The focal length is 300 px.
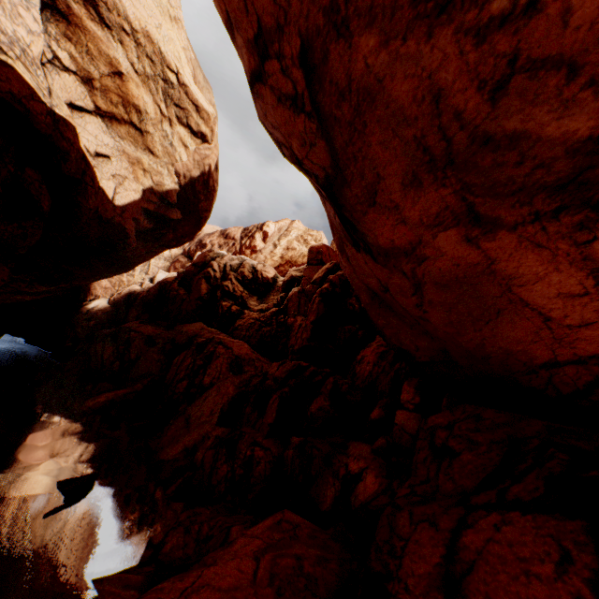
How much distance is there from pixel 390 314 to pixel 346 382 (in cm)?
715

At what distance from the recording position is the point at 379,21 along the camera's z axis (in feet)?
13.5

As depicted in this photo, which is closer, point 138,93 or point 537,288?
point 537,288

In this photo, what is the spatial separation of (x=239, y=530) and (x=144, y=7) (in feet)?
79.7

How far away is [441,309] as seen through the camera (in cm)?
785

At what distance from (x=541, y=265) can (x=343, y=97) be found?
472 cm

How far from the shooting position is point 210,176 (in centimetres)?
2366

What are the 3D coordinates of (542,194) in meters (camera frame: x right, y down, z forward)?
(3.86, -1.68, 4.77)

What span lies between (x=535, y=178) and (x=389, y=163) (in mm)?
2268

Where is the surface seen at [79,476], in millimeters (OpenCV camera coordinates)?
(-9895, 7962, 13445)

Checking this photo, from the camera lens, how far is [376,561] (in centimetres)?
586

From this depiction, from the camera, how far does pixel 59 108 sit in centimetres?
1176

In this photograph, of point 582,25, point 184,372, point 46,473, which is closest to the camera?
point 582,25

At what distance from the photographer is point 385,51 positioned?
431 cm

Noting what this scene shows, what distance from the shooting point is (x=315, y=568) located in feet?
25.8

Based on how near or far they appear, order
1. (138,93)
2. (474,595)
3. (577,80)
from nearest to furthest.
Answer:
(577,80)
(474,595)
(138,93)

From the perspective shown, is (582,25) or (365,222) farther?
(365,222)

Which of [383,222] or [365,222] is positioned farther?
[365,222]

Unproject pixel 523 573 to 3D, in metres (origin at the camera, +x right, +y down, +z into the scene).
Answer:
(3.09, 3.78, 4.13)

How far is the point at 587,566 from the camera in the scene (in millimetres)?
3760

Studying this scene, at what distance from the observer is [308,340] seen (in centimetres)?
2445

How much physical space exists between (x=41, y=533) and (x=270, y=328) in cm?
2111

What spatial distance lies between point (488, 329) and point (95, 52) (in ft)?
65.0
